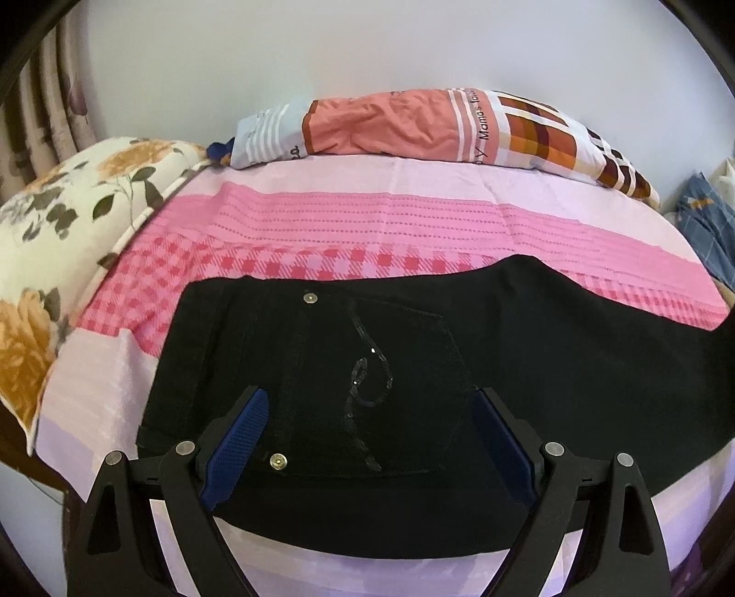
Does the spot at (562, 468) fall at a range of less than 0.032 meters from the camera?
No
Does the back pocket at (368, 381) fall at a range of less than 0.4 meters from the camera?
Yes
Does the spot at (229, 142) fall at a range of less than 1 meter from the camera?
Yes
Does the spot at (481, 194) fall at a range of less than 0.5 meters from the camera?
Yes
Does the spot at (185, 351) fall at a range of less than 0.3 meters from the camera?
Yes
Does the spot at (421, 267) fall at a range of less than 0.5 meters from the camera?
Yes
